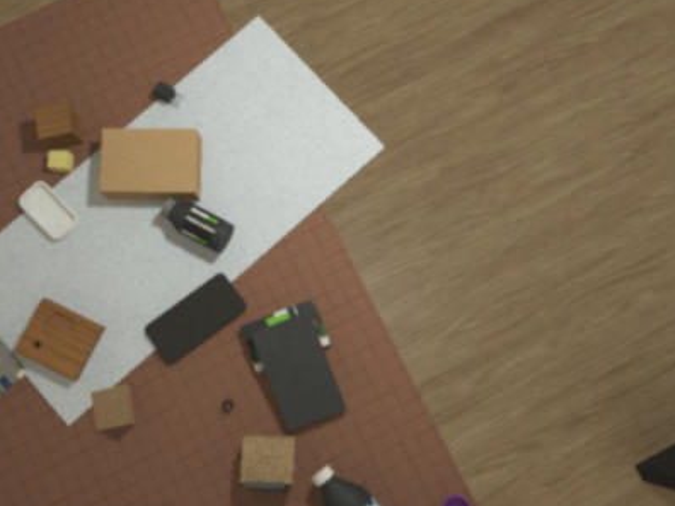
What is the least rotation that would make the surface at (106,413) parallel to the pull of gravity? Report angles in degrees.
61°.
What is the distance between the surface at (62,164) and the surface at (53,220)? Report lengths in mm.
87mm.
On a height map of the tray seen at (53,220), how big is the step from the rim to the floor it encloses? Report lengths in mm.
8mm.
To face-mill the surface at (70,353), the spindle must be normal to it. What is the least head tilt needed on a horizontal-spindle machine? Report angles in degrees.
90°.
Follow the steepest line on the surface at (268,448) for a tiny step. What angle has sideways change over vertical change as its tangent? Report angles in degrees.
90°.
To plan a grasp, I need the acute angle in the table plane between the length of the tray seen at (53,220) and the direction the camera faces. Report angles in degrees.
51°.
